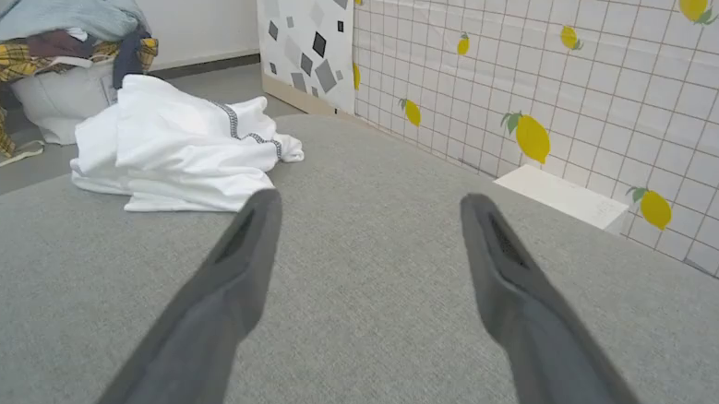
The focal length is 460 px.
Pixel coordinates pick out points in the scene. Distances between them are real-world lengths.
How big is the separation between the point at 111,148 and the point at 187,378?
0.362m

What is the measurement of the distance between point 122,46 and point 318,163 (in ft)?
3.689

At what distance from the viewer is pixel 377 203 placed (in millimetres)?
413

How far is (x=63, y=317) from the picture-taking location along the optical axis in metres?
0.300

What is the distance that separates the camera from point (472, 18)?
3.125ft

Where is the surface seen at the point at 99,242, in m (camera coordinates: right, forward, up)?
(-0.210, 0.366, -0.032)

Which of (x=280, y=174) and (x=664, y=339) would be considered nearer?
(x=664, y=339)

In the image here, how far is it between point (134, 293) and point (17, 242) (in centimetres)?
14.4

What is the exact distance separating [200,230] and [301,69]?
120.5cm

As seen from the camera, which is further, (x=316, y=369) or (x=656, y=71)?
(x=656, y=71)

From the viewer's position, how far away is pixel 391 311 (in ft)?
0.984

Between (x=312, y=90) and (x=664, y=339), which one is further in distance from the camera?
(x=312, y=90)

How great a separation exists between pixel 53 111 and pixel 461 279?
1395mm

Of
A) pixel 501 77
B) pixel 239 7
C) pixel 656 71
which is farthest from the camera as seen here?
pixel 239 7

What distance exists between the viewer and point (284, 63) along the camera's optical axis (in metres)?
1.549

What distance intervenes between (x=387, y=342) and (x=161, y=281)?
0.164 m

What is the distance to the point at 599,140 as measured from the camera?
84.6cm

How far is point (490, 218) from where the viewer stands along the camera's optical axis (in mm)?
98

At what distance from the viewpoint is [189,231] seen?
0.373 m

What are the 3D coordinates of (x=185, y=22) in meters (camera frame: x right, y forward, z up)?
(-0.714, 1.796, 0.735)

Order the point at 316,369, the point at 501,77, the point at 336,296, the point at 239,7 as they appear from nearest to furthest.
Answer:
the point at 316,369 < the point at 336,296 < the point at 501,77 < the point at 239,7

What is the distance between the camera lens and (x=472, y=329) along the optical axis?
0.948 feet

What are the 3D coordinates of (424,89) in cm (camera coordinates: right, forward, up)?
(16.3, 112.7, 28.4)
